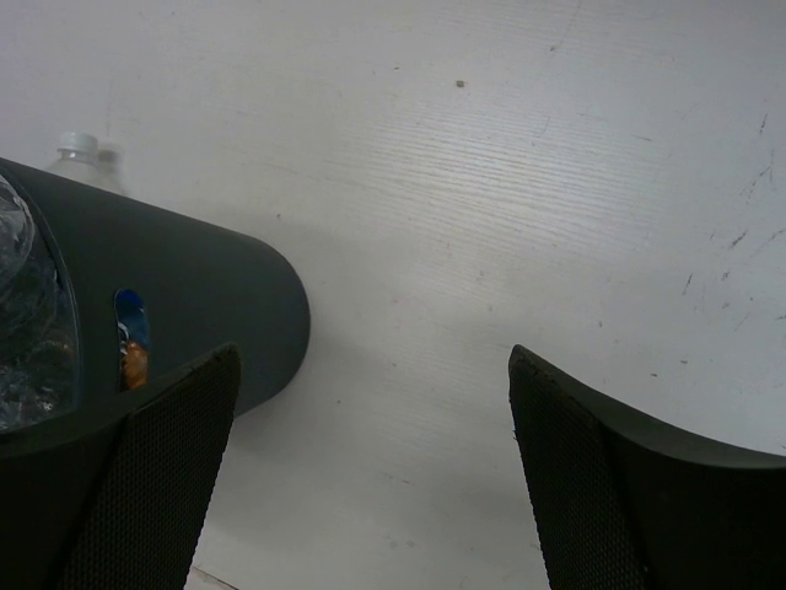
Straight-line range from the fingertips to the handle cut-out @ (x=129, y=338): 121mm.
